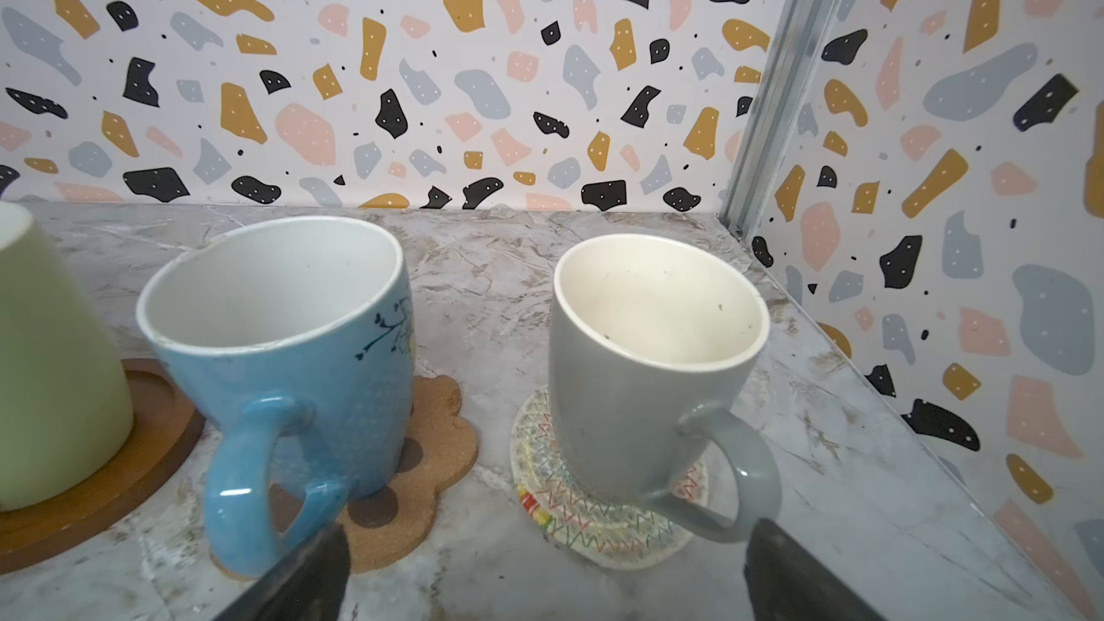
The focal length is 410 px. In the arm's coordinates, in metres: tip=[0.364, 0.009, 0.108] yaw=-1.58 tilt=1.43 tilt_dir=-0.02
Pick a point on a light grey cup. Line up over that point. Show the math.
Light grey cup: at (660, 318)
Spot straight below the gripper: below the image
Gap right in the image: about 0.059 m
Gap up in the image: about 0.114 m
Image right, in the arm's axes = (cos(yaw), sin(yaw)) = (cos(-1.58), sin(-1.58)) = (-0.009, -1.000)
Image up, in the arm's axes = (-sin(yaw), cos(yaw)) = (1.000, -0.009)
Move = gap right * image right + gap up * image up = 0.059 * (-0.009, -1.000) + 0.114 * (1.000, -0.009) = (0.113, -0.060) m
New position = tip + move = (0.364, 0.009) + (0.113, -0.060) = (0.477, -0.051) m
Distance to move = sqrt(0.113^2 + (-0.060)^2) = 0.128 m
Lined up before the move (within 0.02 m)? 0.128 >= 0.02, so no
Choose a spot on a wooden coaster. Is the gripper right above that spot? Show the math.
Wooden coaster: at (388, 520)
Spot straight below the gripper: below the image
Gap right in the image: about -0.064 m
Gap up in the image: about 0.053 m
Image right, in the arm's axes = (cos(yaw), sin(yaw)) = (cos(-1.58), sin(-1.58)) = (-0.009, -1.000)
Image up, in the arm's axes = (-sin(yaw), cos(yaw)) = (1.000, -0.009)
Move = gap right * image right + gap up * image up = -0.064 * (-0.009, -1.000) + 0.053 * (1.000, -0.009) = (0.054, 0.064) m
New position = tip + move = (0.364, 0.009) + (0.054, 0.064) = (0.418, 0.073) m
Distance to move = sqrt(0.054^2 + 0.064^2) = 0.084 m
Lined up (within 0.02 m)? 0.084 >= 0.02, so no
